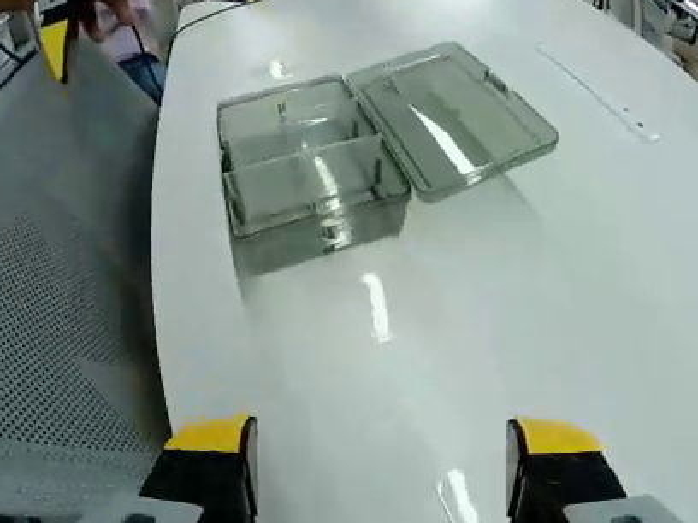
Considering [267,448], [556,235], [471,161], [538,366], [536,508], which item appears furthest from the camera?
[556,235]

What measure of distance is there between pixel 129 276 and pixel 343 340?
0.19 metres

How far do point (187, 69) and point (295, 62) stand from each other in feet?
0.54

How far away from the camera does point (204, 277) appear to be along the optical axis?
248 millimetres

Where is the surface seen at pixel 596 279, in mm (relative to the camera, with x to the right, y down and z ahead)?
(196, 15, 239)

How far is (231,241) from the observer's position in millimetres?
264

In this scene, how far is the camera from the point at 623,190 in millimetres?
292

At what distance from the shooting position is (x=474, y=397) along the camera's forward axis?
199mm

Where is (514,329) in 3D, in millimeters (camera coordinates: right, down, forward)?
(110, 46, 221)

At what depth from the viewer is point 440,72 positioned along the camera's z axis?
0.956 feet

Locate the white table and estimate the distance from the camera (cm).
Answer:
[616,272], 24.1 cm

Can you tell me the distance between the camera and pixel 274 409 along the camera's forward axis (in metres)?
0.20

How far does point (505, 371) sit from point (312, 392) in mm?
121

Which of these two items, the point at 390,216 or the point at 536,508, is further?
the point at 390,216

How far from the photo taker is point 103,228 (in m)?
0.25

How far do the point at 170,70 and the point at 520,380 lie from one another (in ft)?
1.85

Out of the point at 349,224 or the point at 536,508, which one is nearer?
the point at 536,508

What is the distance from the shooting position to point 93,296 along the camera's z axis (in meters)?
0.21
